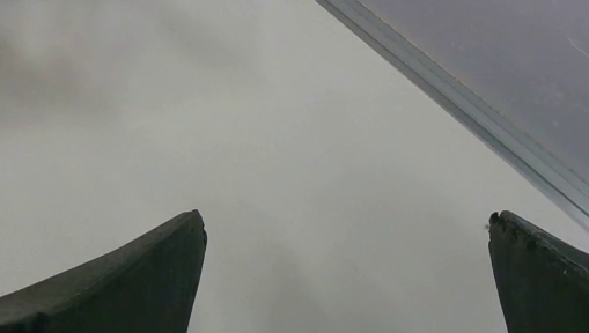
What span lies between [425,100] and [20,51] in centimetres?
24.8

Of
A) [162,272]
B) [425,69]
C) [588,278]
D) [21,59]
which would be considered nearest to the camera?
[588,278]

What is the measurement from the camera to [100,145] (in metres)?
0.279

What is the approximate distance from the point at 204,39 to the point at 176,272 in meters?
0.234

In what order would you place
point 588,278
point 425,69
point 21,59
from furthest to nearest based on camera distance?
point 425,69
point 21,59
point 588,278

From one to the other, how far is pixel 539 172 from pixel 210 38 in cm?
23.2

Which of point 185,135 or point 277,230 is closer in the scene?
point 277,230

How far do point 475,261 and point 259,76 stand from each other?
16.9cm

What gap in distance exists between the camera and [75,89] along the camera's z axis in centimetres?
30.2

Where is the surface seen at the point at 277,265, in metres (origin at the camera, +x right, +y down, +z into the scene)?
(-0.008, 0.047, 0.241)

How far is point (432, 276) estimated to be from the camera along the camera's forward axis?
0.240 m

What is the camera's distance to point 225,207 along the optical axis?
26.0 centimetres

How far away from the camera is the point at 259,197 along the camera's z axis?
0.264m

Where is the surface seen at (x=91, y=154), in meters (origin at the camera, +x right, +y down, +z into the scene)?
(-0.105, -0.006, 0.276)

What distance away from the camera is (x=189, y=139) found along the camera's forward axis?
0.284m

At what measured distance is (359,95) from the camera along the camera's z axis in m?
0.309

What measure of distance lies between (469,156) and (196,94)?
16.6 centimetres

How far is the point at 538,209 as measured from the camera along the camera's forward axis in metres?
0.264

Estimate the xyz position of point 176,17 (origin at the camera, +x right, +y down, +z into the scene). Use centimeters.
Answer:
(-7.8, -9.9, 34.4)

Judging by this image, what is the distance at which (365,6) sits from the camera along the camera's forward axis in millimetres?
412

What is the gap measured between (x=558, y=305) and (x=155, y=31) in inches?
11.85

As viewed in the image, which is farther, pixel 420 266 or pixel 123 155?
pixel 123 155

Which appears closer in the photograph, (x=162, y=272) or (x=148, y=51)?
(x=162, y=272)
